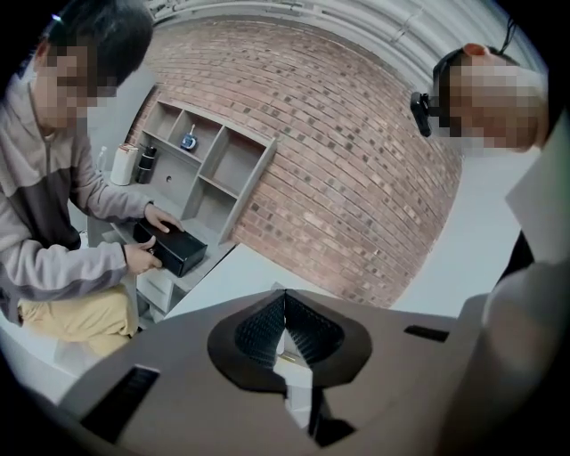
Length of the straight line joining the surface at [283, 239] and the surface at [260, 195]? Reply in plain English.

They're about 0.274 metres apart.

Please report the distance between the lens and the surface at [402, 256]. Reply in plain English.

Roughly 0.750 metres.

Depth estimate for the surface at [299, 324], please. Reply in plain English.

It's about 0.086 metres away.

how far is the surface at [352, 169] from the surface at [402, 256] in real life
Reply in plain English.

Around 0.697 metres, point to point.

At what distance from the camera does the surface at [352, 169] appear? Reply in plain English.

Depth: 0.665 metres.

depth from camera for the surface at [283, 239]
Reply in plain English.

Roughly 0.755 metres from the viewpoint.

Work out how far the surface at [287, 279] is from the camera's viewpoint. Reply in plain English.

Depth: 0.703 metres.

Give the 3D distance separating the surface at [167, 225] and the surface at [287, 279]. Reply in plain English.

They're about 0.615 metres apart.

